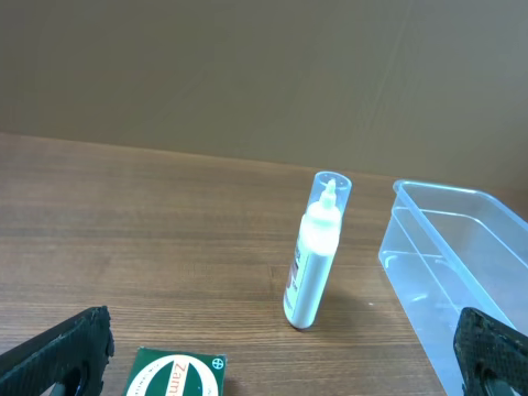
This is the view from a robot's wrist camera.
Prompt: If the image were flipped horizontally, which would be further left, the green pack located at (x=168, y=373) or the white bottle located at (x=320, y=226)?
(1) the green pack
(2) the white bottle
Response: 2

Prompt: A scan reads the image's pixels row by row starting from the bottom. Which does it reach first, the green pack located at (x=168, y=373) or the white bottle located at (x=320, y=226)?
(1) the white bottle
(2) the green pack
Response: 2

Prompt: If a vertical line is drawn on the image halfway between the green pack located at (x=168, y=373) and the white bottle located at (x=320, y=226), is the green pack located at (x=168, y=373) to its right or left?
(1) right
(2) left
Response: 2

